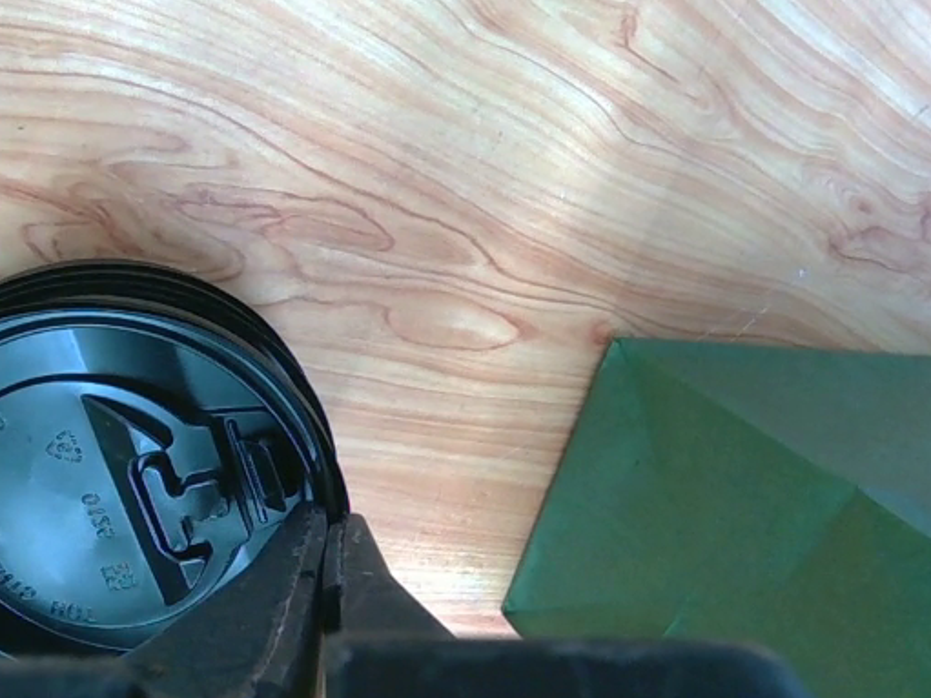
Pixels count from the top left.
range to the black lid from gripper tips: 4.9 cm
